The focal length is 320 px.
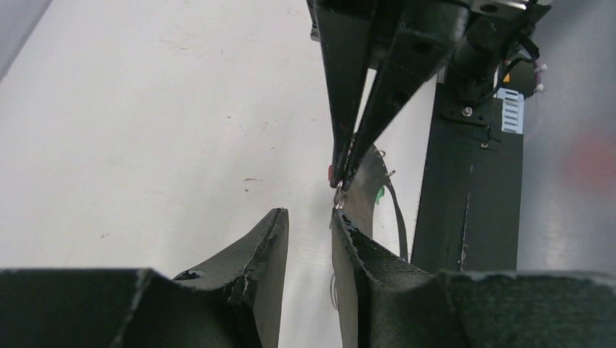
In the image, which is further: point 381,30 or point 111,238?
point 111,238

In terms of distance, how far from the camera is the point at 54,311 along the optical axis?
0.103ft

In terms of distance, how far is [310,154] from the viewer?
457 mm

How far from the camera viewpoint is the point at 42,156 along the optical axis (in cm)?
48.4

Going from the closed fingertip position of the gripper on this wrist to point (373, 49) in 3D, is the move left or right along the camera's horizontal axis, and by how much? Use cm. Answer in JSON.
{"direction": "right", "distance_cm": 2.7}

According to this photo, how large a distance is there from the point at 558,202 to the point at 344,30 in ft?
1.447

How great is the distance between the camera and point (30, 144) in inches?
19.38

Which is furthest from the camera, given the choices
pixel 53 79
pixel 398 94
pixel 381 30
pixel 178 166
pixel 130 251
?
pixel 53 79

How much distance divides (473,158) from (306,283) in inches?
11.35

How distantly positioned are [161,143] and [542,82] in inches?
23.18

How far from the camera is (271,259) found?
0.298 feet

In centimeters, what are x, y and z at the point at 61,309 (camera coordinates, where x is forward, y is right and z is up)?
(3.2, -2.5, -1.3)

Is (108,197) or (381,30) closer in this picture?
(381,30)

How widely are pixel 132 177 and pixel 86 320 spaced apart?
1.623 feet

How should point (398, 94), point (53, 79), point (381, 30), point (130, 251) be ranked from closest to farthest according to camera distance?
point (381, 30) < point (398, 94) < point (130, 251) < point (53, 79)

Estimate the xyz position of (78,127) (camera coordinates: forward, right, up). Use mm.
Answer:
(496, -372, 78)

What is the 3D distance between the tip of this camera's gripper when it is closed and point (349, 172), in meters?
0.058

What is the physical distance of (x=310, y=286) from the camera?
398 mm

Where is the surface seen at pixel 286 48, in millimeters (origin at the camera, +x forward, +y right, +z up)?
(519, -43, 212)

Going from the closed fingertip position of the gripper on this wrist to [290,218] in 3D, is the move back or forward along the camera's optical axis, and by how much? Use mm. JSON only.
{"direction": "forward", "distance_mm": 278}

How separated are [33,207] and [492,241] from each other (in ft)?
2.113

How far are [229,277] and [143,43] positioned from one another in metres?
0.603

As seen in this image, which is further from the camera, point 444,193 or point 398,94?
point 444,193

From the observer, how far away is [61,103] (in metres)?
0.514

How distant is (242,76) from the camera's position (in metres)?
0.507

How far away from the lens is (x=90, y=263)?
422 millimetres

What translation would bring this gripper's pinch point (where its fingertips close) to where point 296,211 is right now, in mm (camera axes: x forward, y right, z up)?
(281, -20, -29)
